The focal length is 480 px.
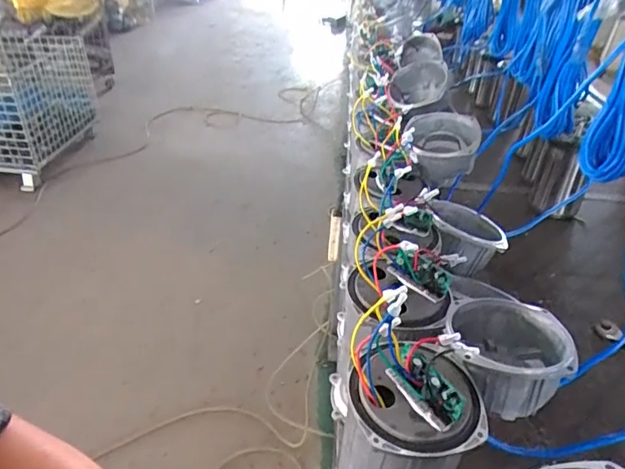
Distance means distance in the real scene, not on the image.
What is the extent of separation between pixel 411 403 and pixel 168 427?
4.687 feet

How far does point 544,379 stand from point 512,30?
1.164m

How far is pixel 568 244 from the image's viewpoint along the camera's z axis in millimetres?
1137

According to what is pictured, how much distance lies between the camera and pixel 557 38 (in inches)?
37.48

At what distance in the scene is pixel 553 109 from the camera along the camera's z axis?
1.012 metres

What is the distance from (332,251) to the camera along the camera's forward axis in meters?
1.565

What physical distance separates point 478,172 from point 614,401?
68.8 centimetres

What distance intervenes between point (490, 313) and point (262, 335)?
5.278 ft

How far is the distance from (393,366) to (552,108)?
2.527ft

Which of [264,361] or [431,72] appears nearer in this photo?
[431,72]

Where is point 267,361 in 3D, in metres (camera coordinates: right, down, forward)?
(-0.189, 0.531, 2.029)

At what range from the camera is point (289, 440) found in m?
1.574

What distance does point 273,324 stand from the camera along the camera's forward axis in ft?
6.875

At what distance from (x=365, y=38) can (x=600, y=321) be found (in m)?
1.250

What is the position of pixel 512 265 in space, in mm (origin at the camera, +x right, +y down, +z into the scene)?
(428, 67, 1037)

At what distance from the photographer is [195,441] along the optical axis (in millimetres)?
1608

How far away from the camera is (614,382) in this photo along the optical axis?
81.5 cm

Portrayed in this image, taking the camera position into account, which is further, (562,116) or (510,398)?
(562,116)

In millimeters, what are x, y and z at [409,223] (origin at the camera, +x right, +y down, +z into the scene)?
(148, -17, 734)

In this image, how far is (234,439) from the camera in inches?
61.80

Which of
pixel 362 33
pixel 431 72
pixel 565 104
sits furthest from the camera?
pixel 362 33

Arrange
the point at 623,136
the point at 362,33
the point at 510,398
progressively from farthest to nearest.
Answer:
1. the point at 362,33
2. the point at 623,136
3. the point at 510,398

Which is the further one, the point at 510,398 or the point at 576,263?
the point at 576,263
